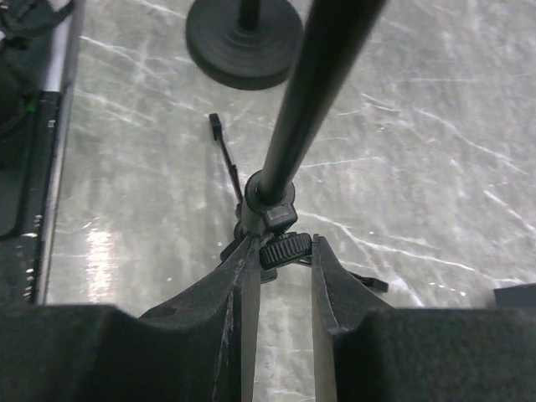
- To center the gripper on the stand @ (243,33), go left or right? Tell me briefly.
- Left, that's it.
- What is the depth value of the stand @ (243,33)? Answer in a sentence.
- It's roughly 31.9cm from the lens.
